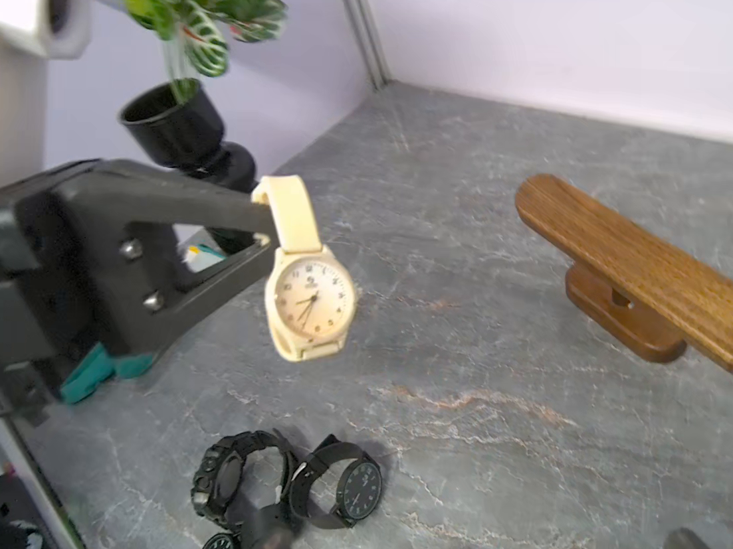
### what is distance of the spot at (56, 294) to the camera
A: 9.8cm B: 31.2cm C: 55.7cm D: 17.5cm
D

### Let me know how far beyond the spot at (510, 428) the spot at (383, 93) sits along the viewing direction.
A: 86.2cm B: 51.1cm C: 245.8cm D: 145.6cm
B

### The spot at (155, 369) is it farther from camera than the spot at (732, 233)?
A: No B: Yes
B

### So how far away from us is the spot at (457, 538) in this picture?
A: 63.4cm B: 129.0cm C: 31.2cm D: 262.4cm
C

